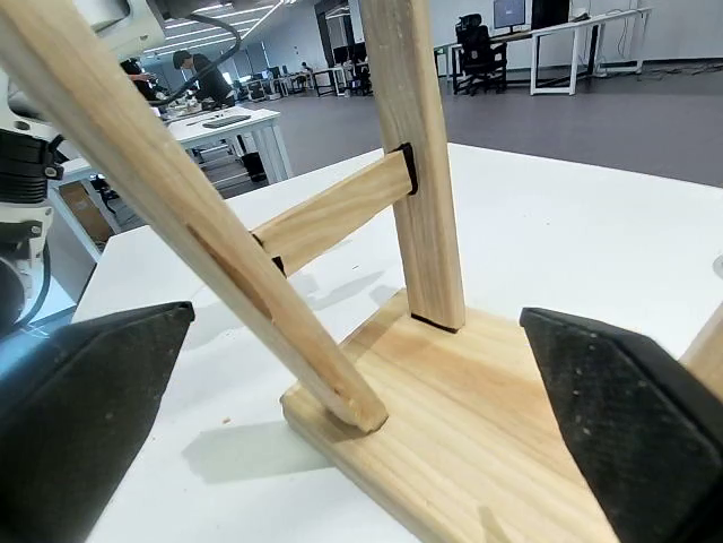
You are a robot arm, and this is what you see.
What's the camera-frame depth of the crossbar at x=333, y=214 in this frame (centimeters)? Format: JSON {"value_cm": 17}
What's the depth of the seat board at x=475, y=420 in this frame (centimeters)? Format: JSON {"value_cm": 18}
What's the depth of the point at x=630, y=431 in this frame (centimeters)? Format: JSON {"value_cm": 6}
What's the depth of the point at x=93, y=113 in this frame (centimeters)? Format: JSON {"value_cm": 9}
